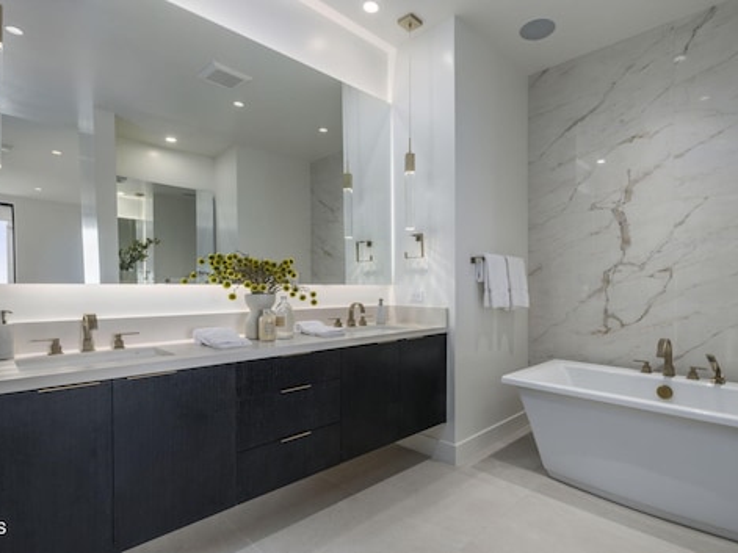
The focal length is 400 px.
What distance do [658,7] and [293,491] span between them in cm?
363

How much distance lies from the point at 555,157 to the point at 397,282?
1603mm

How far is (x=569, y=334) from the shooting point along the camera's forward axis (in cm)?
297

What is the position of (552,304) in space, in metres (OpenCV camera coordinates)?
(1.47, 0.22, 3.06)

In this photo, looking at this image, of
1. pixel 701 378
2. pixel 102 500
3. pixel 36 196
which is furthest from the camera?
pixel 701 378

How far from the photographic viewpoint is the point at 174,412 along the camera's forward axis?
61.4 inches

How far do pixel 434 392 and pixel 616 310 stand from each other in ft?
4.78

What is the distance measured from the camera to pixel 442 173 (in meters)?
2.63

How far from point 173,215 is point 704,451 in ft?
9.18

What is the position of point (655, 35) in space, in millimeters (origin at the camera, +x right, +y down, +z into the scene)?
(1948, -1638, 2530)

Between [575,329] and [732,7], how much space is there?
88.6 inches

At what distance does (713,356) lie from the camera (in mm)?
2220

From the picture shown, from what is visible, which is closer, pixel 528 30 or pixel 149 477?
pixel 149 477

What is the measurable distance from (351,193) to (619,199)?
1914mm

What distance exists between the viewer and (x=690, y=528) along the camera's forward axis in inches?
68.7

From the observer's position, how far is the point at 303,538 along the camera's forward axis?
1.88 meters

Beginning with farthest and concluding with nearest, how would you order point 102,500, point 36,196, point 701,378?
point 701,378 → point 36,196 → point 102,500

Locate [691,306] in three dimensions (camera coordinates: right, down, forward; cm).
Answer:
(208, 19, 237)

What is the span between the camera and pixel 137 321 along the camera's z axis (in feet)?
6.46

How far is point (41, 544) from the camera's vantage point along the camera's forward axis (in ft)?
4.37

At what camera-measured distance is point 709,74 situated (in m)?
2.30

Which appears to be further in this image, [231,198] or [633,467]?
[231,198]

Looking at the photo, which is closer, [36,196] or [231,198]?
[36,196]
